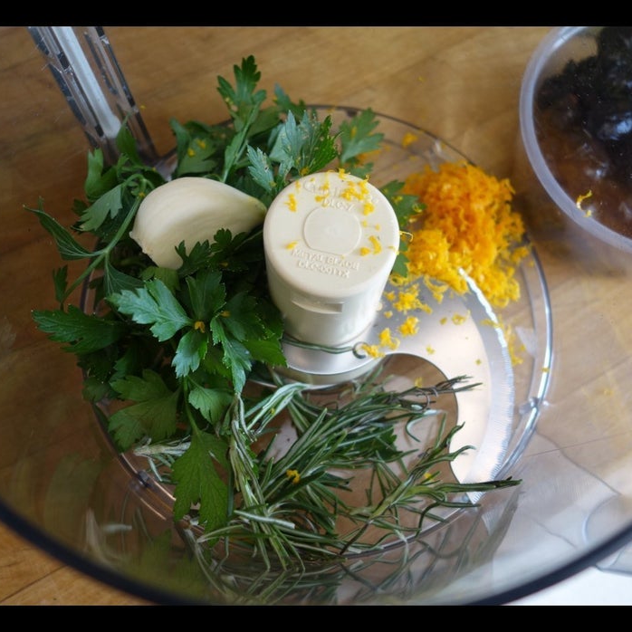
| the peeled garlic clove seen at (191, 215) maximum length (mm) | 36 |
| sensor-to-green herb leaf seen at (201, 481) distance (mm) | 232 |
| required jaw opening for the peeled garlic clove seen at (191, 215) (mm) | 18 |
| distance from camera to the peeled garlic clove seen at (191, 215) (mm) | 246 |
